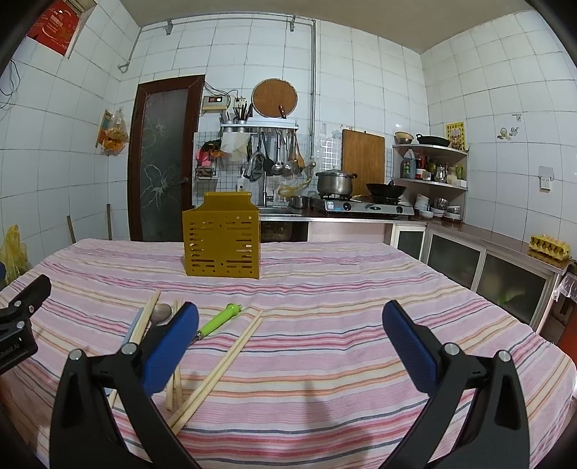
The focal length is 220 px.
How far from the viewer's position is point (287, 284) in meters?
0.391

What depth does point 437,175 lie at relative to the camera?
61.16 inches

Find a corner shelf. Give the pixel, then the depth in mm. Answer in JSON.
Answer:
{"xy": [431, 166], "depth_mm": 1663}

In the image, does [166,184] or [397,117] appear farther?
[397,117]

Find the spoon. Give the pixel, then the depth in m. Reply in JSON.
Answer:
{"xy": [161, 312], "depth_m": 0.264}

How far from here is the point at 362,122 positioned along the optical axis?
5.592 feet

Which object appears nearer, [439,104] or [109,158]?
[109,158]

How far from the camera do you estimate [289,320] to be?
0.942ft

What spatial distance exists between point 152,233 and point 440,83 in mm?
3166

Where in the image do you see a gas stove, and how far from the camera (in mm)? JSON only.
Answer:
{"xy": [361, 206], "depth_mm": 1346}

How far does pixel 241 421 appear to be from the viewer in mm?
131

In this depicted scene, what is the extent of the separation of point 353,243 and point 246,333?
1.548 ft

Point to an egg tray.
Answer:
[550, 247]

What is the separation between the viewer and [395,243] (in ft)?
4.518

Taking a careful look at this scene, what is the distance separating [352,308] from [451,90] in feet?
7.873

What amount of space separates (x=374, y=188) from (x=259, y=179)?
0.852 metres

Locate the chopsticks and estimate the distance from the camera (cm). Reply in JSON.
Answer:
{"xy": [224, 364], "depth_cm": 19.6}

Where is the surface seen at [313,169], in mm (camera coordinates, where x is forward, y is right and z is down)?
(1704, 197, -535)

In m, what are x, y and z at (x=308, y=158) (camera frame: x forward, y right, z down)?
(1.678, 0.156, -0.624)

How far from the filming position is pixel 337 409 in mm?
145

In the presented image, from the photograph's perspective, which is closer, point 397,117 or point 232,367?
point 232,367

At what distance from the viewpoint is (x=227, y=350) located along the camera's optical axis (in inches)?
8.66
